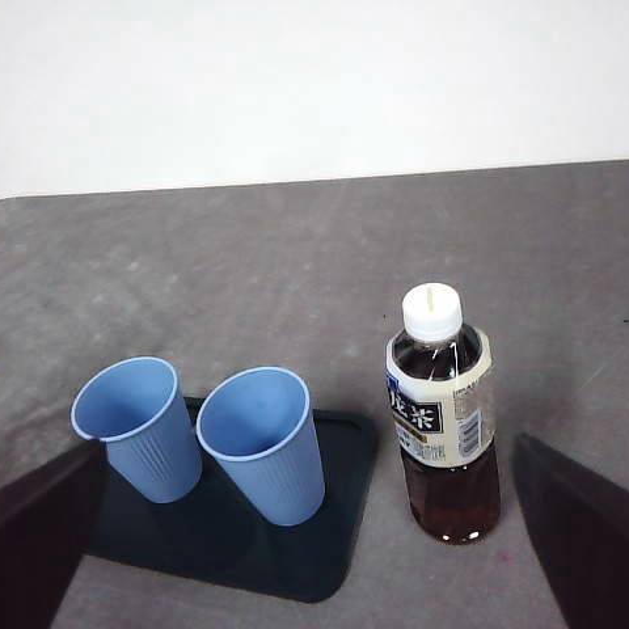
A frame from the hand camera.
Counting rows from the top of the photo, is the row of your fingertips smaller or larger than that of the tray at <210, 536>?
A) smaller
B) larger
A)
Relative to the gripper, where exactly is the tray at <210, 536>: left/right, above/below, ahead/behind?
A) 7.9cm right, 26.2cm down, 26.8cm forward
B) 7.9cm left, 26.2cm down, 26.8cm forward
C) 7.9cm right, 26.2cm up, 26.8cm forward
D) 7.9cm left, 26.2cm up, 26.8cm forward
B)
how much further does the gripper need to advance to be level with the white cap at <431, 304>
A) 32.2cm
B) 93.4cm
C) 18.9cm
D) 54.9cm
C)
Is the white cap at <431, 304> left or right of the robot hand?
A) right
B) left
A)
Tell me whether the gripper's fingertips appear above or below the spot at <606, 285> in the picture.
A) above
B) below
B)
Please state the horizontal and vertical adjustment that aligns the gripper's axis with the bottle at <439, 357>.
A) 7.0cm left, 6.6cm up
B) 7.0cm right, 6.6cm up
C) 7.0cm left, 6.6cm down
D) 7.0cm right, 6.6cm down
D)
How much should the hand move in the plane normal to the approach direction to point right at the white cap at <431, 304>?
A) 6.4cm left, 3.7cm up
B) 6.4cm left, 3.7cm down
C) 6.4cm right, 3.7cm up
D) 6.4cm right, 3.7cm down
D)
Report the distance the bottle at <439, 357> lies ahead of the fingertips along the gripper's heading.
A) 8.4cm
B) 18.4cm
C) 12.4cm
B)
